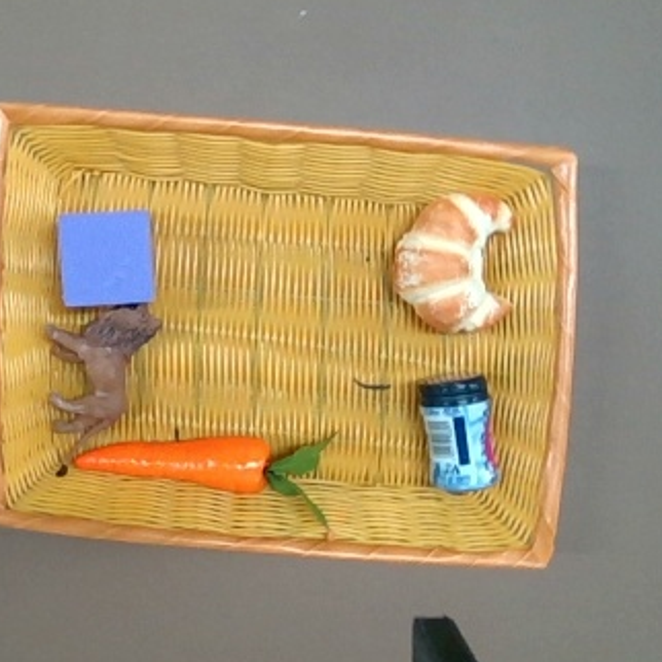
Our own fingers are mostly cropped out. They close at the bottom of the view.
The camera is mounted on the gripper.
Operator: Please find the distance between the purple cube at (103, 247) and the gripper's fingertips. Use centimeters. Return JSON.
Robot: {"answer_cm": 38.5}
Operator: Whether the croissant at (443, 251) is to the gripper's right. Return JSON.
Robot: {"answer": true}
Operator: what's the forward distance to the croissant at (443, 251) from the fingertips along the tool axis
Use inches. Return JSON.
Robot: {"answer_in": 15.3}
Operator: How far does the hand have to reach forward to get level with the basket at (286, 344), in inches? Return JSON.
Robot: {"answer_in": 17.1}
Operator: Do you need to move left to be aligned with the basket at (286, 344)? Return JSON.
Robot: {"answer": false}
